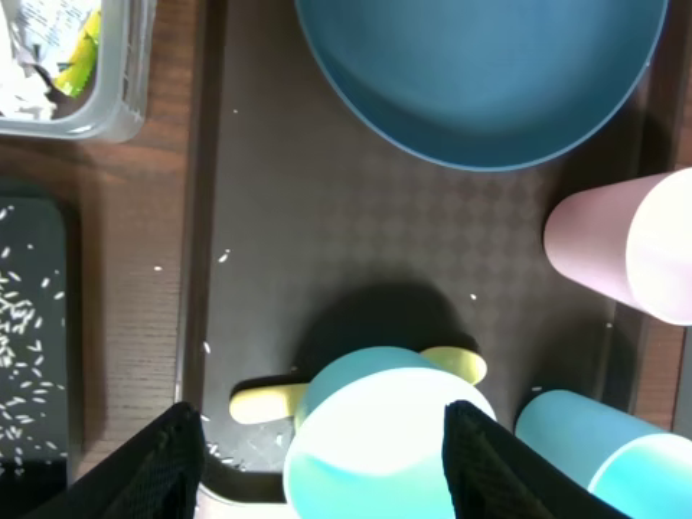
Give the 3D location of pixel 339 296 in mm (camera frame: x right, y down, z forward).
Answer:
(-5, 23, 289)

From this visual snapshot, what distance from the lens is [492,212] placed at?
11.93 inches

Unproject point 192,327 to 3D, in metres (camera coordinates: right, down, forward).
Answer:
(-0.092, 0.041, 0.273)

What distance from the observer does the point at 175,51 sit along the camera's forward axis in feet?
0.834

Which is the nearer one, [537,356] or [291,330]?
[291,330]

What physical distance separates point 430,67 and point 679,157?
18.6cm

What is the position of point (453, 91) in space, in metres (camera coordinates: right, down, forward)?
(0.064, -0.102, 0.287)

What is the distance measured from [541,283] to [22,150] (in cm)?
32.3

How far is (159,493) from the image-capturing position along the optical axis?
7.1 centimetres

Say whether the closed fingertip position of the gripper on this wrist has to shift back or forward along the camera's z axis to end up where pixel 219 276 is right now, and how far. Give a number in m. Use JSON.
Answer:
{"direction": "forward", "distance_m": 0.178}

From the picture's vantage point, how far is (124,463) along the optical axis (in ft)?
0.213

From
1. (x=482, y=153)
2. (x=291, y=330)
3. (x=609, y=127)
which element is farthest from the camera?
(x=609, y=127)

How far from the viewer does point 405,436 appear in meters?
0.297

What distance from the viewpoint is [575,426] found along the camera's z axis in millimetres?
274

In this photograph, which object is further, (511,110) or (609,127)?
(609,127)

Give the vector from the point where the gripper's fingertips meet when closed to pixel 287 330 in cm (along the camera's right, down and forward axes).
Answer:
(-2.9, 1.0, 19.0)

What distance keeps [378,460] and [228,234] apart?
0.168 m

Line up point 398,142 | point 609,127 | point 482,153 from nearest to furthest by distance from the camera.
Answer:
point 398,142, point 482,153, point 609,127

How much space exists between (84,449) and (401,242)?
9.02 inches

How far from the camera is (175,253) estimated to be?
268 millimetres

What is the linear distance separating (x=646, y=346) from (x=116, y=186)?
14.39 inches

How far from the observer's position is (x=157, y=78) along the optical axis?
254 millimetres

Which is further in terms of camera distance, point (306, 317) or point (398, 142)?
point (306, 317)

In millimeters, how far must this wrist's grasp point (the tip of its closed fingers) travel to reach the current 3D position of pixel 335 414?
196

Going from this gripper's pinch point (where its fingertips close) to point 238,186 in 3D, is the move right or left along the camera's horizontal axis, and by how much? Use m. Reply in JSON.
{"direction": "left", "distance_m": 0.056}

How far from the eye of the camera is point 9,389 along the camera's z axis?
256 millimetres

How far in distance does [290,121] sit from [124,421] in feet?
0.670
